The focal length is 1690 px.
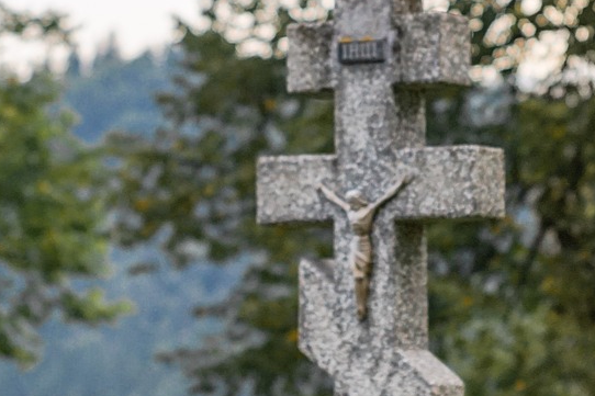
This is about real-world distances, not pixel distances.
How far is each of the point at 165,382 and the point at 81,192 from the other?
5780 cm

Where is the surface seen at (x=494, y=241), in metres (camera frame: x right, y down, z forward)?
(1.39, 0.31, 11.87)

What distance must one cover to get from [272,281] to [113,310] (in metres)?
3.90

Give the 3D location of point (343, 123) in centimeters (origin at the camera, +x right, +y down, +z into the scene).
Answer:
(18, -30, 672)

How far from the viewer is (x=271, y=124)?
12700 millimetres

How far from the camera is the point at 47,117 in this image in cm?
1571

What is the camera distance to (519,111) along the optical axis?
440 inches

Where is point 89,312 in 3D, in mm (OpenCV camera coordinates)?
(-1908, 1045, 15592)

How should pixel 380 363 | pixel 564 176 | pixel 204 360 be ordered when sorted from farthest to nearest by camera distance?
pixel 204 360
pixel 564 176
pixel 380 363

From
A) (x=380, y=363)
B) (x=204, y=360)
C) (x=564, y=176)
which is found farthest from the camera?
(x=204, y=360)

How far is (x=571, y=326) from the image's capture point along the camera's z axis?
13099mm

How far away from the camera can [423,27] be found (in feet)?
21.2

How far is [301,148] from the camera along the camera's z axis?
11.6 m

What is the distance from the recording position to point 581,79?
1101 cm

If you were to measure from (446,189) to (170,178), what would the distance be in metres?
6.70

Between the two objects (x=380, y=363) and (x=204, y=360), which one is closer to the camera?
(x=380, y=363)

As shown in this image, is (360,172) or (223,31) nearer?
(360,172)

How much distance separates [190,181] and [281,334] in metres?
1.39

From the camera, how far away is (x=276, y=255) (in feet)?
40.6

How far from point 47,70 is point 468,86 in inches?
397

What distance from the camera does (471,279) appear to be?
1217cm

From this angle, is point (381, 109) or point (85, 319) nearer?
point (381, 109)

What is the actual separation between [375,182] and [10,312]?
887 cm
